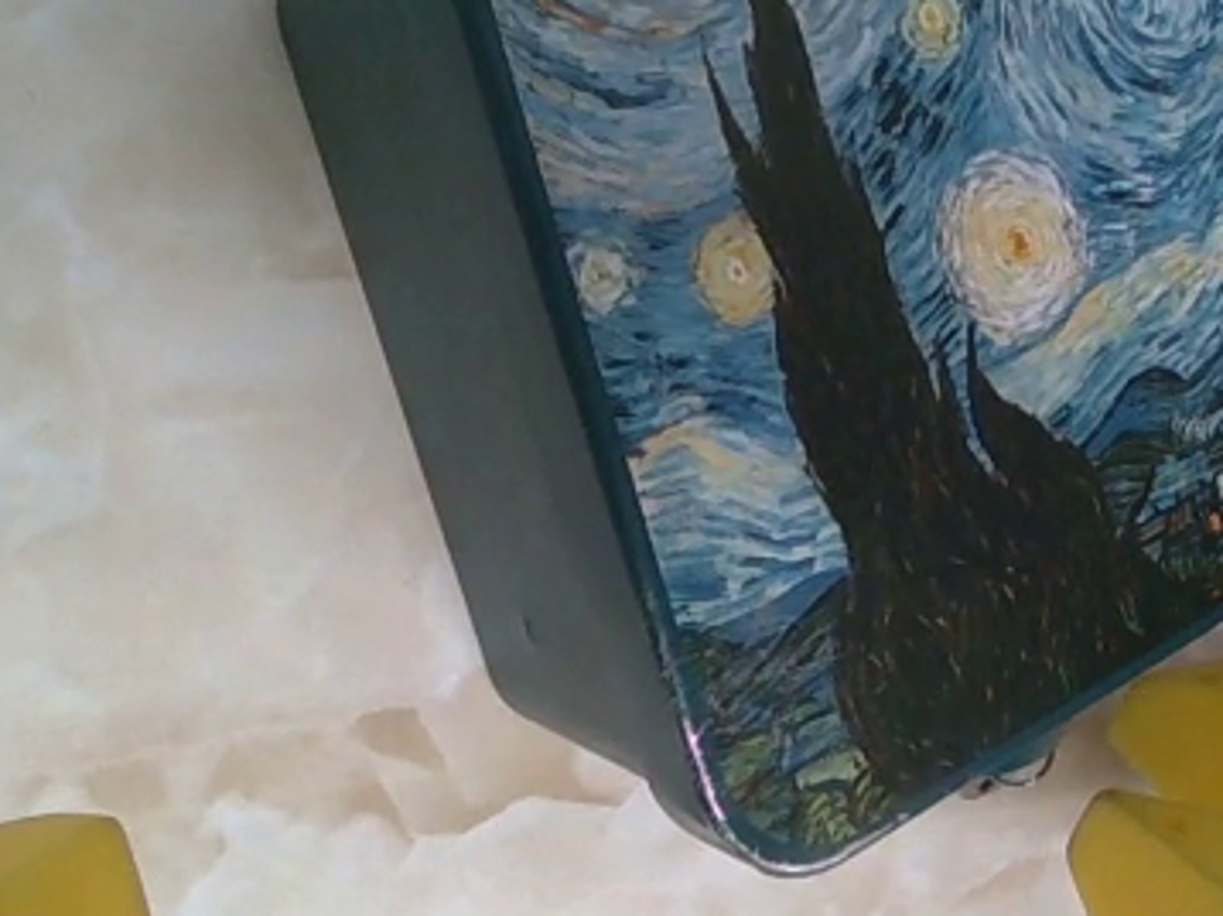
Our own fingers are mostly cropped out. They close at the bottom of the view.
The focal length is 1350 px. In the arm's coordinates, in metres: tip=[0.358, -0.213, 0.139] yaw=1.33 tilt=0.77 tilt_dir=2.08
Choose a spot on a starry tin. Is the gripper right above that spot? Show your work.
Starry tin: at (907, 128)
Where the gripper would land: (320, 661)
Error right in the image ≈ 0.045 m
Error up in the image ≈ 0.070 m
Image right, in the arm's axes = (cos(yaw), sin(yaw)) = (cos(1.33), sin(1.33)) = (0.238, 0.971)
Image up, in the arm's axes = (-sin(yaw), cos(yaw)) = (-0.971, 0.238)
Move = error right * image right + error up * image up = 0.045 * (0.238, 0.971) + 0.070 * (-0.971, 0.238) = (-0.057, 0.060) m
Goal = tip + move = (0.358, -0.213) + (-0.057, 0.060) = (0.301, -0.153) m
Length of the move = sqrt((-0.057)^2 + 0.060^2) = 0.083 m
Lined up (within 0.02 m)? 0.083 >= 0.02, so no
